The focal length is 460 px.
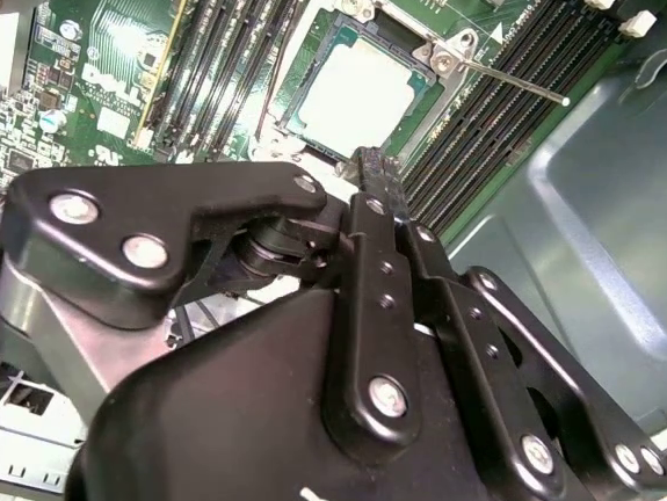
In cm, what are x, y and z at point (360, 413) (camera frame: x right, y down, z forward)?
(0.4, 2.2, 6.2)

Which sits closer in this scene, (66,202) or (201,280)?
(66,202)

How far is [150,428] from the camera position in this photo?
0.176 feet

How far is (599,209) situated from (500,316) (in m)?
0.105

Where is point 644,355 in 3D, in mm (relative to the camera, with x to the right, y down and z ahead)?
(100, 34, 145)

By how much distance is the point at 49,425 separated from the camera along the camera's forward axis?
24.5cm

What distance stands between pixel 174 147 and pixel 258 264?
12.9 centimetres

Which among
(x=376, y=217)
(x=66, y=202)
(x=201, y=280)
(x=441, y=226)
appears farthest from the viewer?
(x=441, y=226)

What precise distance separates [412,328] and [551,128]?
18.5 centimetres

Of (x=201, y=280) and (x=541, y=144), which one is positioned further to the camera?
(x=541, y=144)

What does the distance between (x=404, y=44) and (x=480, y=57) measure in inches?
1.43

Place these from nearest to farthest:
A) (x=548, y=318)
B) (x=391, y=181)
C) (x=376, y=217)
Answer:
1. (x=376, y=217)
2. (x=391, y=181)
3. (x=548, y=318)

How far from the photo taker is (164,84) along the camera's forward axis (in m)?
0.206

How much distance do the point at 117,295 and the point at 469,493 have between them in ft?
0.199

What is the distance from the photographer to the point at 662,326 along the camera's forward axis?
0.473 ft

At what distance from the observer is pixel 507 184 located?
24.4 cm

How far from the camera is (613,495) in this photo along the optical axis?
0.086 m

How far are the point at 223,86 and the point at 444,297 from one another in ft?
0.519

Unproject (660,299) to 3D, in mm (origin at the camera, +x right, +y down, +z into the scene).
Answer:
(108, 16, 149)

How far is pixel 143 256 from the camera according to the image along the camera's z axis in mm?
72

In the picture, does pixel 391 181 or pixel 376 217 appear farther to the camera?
pixel 391 181

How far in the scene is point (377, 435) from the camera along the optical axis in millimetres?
62

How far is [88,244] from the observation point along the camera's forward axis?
6.8cm
